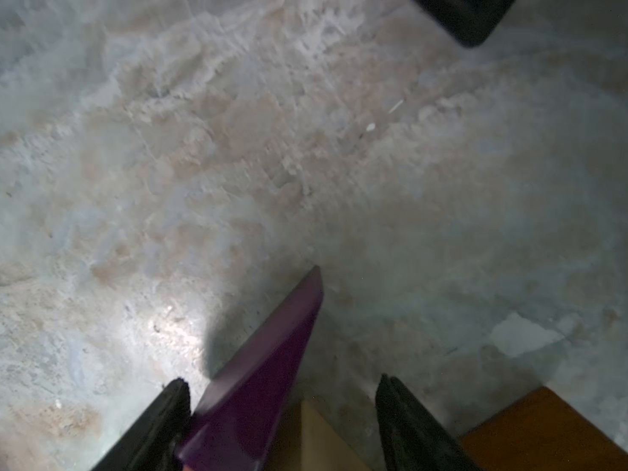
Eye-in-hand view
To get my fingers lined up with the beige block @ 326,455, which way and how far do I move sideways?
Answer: Around 0.014 meters to the right.
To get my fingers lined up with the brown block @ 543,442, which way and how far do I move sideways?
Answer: Around 0.079 meters to the right.
